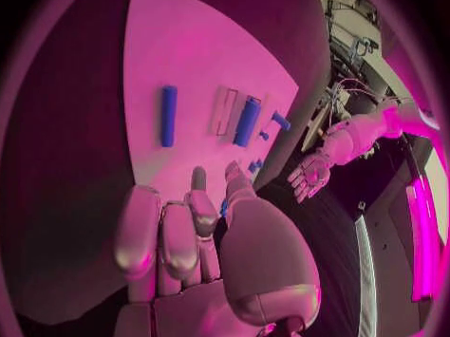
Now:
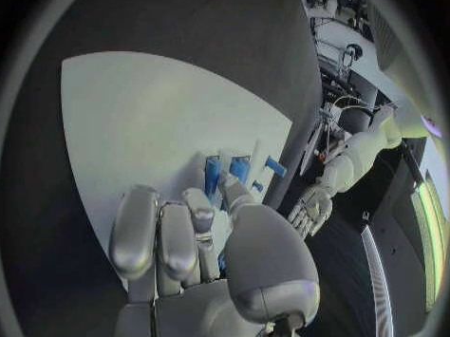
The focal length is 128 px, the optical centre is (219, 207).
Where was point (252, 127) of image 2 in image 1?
[264, 79]
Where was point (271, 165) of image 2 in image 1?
[278, 120]
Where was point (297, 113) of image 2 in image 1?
[304, 81]
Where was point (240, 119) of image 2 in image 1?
[255, 68]
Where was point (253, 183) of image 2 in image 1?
[260, 133]
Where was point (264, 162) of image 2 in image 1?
[271, 115]
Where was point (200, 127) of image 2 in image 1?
[225, 65]
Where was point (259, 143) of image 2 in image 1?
[268, 96]
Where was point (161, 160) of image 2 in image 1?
[193, 83]
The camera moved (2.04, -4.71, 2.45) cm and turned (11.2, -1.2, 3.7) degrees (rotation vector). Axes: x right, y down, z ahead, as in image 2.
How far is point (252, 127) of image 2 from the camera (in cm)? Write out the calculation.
Same point in image 1: (264, 79)
Lens distortion: too large to triangulate
Depth by eye ≈ 17.2 cm
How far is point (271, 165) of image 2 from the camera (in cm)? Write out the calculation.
Same point in image 1: (278, 120)
Lens distortion: too large to triangulate
Depth by eye ≈ 23.5 cm
